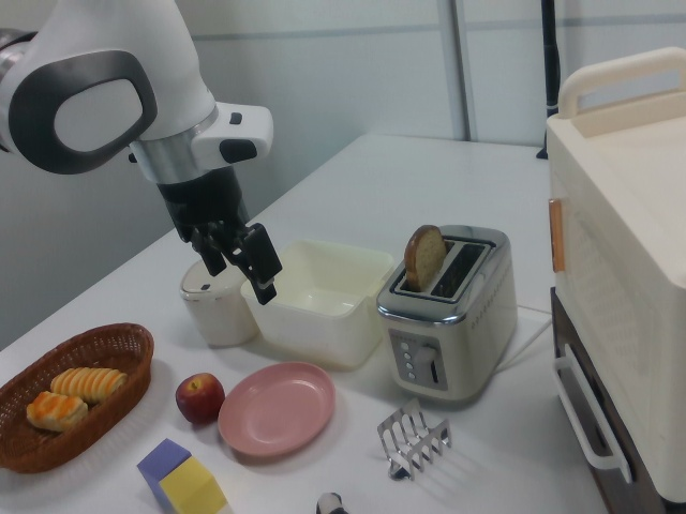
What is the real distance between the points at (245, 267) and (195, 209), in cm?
8.3
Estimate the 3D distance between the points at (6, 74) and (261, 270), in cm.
27.8
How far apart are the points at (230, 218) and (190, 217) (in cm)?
4.0
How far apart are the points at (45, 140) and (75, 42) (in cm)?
7.8
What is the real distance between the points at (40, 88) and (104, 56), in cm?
5.5
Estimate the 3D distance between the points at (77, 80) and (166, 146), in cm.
10.4
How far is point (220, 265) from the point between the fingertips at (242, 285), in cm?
4.5
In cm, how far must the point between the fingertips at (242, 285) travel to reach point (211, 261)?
4.8
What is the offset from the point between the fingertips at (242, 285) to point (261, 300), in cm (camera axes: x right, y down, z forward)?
2.6, 1.4, -4.2
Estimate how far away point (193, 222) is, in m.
0.635
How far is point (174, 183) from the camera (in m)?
0.625
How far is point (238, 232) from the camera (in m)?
0.644
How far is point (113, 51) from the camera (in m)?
0.506
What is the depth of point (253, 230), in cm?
63.6
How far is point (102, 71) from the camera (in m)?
0.495
